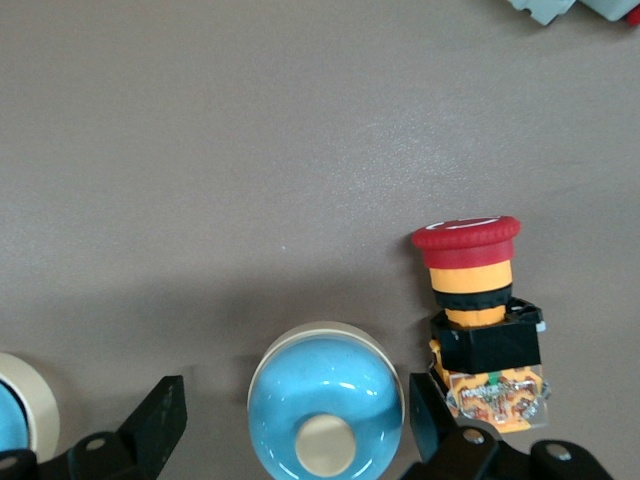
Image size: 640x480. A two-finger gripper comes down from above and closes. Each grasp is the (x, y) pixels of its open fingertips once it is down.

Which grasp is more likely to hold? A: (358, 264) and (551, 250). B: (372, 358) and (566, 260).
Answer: A

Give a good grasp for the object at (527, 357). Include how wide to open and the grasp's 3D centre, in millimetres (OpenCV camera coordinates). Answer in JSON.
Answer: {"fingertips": [[395, 329], [547, 304]], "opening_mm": 62, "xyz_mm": [60, 30, 155]}

